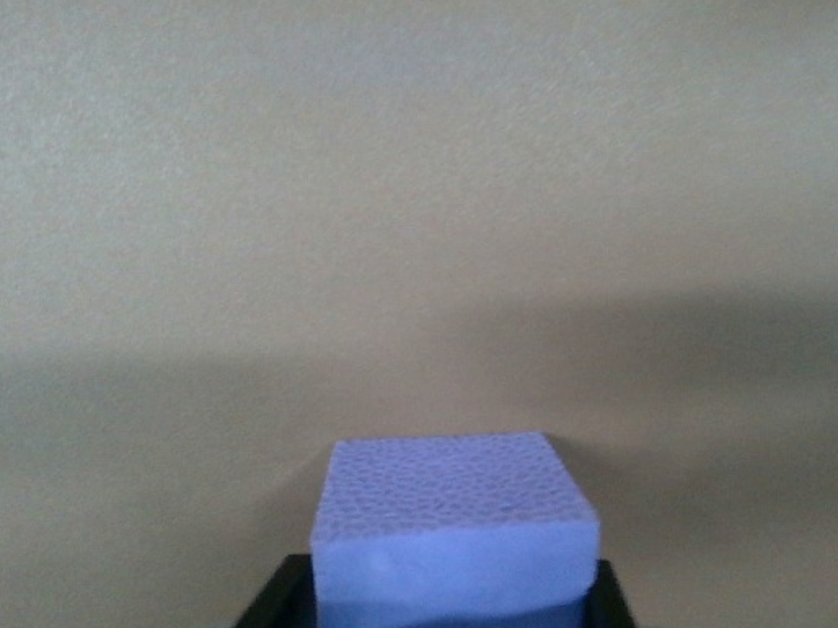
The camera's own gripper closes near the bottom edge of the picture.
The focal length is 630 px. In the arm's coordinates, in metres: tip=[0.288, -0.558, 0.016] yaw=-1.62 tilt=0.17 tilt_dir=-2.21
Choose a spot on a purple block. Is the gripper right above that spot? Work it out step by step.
Purple block: pixel (454, 596)
Spot straight below the gripper: (448, 604)
Gap right in the picture ≈ 0.000 m
Gap up in the picture ≈ 0.022 m
Picture right, in the arm's axes = (cos(yaw), sin(yaw)) = (cos(-1.62), sin(-1.62)) = (-0.049, -0.999)
Picture up, in the arm's axes = (-sin(yaw), cos(yaw)) = (0.999, -0.049)
Move = gap right * picture right + gap up * picture up = 0.000 * (-0.049, -0.999) + 0.022 * (0.999, -0.049) = (0.022, -0.001) m
New position = tip + move = (0.288, -0.558) + (0.022, -0.001) = (0.310, -0.559) m
Distance to move = sqrt(0.022^2 + (-0.001)^2) = 0.022 m
Lined up (within 0.02 m)? 0.022 >= 0.02, so no
